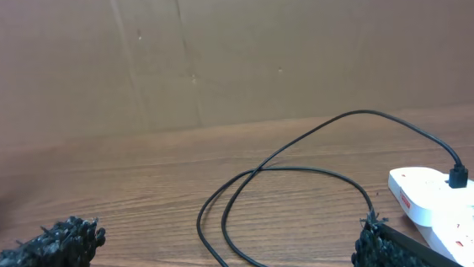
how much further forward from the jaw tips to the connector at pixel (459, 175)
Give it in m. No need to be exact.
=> 0.15
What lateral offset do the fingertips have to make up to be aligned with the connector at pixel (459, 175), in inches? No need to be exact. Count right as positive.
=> 9
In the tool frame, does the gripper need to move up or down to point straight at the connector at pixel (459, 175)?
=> down
